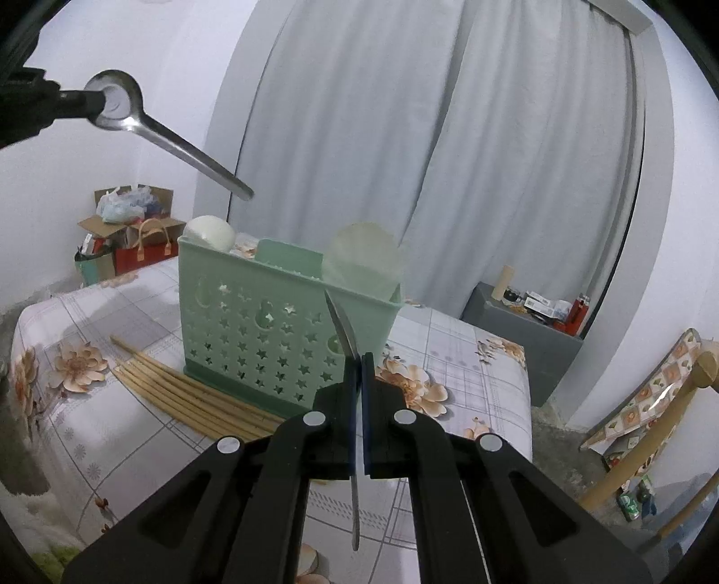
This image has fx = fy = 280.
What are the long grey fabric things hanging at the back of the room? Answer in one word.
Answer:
Curtains
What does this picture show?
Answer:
A dark gripper holds a thin metal utensil in front of a light green holder on a table with a floral cloth, with some sticks lying beside the holder and grey curtains behind.
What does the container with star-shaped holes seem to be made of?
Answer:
Green plastic
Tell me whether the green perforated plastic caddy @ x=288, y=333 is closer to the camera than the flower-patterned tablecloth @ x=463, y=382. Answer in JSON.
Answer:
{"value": true}
